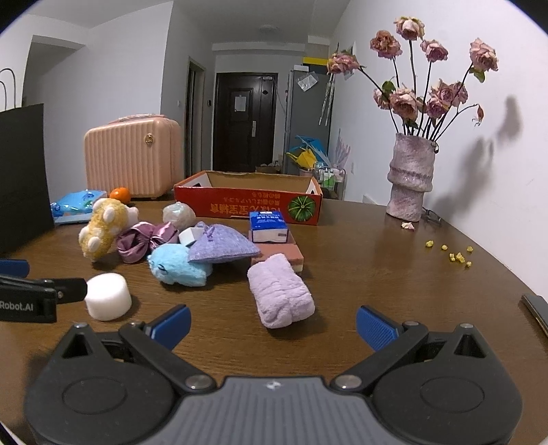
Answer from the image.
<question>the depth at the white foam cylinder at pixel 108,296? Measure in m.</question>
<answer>It's 0.233m away.</answer>
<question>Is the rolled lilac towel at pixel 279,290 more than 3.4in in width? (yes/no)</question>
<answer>No.</answer>
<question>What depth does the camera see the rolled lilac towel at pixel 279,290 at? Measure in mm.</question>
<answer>It's 243mm away.</answer>
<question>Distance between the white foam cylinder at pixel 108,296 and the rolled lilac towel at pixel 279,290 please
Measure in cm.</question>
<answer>My estimate is 18.8cm.</answer>
